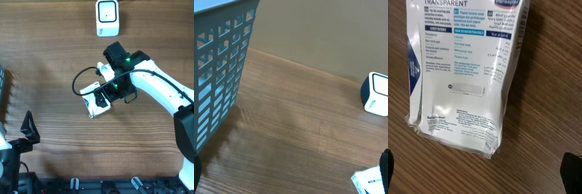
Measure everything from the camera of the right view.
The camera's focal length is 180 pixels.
Query: how far left right up down to get on the white pouch near (462, 70)
A) left 10 mm and up 38 mm
B) left 10 mm and down 38 mm
Result: A)
Query: Is the white pouch near (462, 70) still farther away than 20 mm along the line the tool tip is pointing?
A) No
B) Yes
Result: B)
